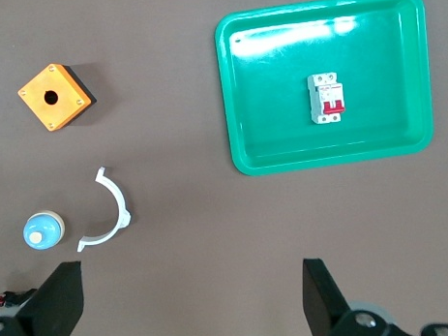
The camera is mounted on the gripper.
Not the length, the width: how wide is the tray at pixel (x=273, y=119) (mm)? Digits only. 332
